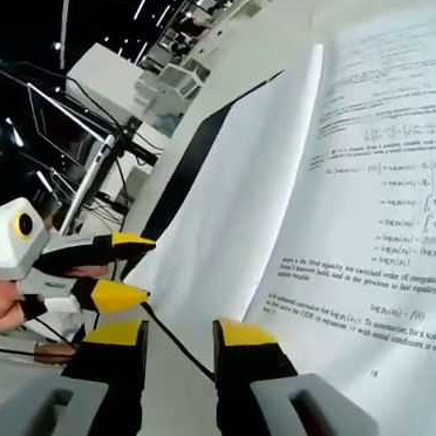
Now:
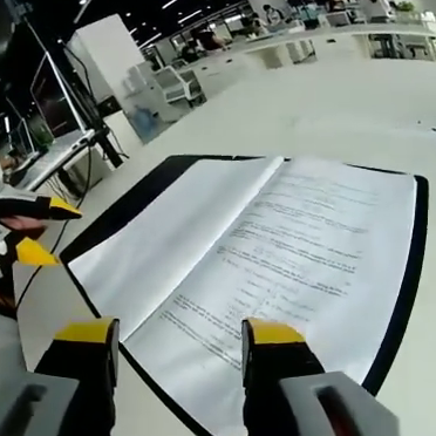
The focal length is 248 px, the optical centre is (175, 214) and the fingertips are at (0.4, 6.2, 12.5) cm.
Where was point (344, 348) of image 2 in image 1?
out of view
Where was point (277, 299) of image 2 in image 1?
out of view
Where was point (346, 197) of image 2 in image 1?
[419, 35]
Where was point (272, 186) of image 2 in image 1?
[332, 67]
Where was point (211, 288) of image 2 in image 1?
[333, 224]
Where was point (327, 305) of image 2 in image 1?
out of view
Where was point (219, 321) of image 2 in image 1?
[375, 274]
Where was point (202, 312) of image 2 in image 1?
[337, 271]
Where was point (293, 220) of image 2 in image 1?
[385, 81]
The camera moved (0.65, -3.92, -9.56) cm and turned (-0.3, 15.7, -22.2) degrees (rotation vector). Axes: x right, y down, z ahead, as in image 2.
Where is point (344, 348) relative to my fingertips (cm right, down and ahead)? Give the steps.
Match in image 1: out of view, so can't triangulate
Depth by eye ≈ 11.6 cm
Right of the camera ≈ 11.0 cm
Down from the camera ≈ 8.8 cm
From the fingertips = (right, down, depth) - fingertips = (11.0, 8.8, 11.6) - (0.4, 6.2, 12.5) = (10.6, 2.6, -0.9) cm
Is that point where the fingertips would close? no
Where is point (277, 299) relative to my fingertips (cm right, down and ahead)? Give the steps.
Match in image 1: out of view, so can't triangulate
Depth by eye ≈ 17.3 cm
Right of the camera ≈ 7.9 cm
Down from the camera ≈ 6.6 cm
From the fingertips = (right, down, depth) - fingertips = (7.9, 6.6, 17.3) - (0.4, 6.2, 12.5) = (7.5, 0.4, 4.8) cm
Is that point where the fingertips would close? no
